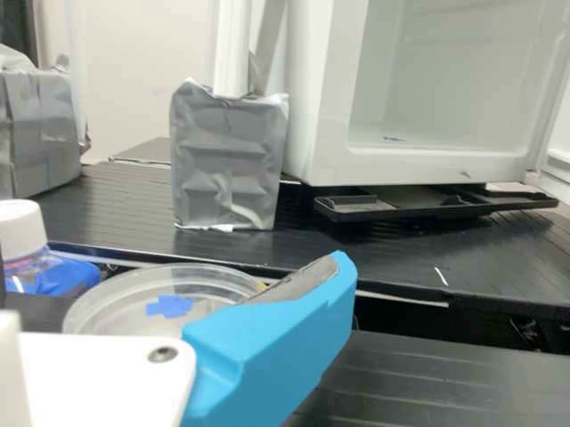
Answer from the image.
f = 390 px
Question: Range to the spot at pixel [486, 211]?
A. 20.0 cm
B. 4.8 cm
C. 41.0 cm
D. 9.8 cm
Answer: C

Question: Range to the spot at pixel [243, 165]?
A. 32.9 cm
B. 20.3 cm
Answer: A

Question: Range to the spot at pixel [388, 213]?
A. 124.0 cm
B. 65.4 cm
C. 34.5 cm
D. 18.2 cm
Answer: C

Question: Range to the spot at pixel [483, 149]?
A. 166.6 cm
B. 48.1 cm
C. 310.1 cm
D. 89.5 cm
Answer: B

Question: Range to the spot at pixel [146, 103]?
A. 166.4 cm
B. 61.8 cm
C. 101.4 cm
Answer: C

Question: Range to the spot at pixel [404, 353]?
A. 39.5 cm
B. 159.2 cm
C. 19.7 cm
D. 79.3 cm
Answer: C

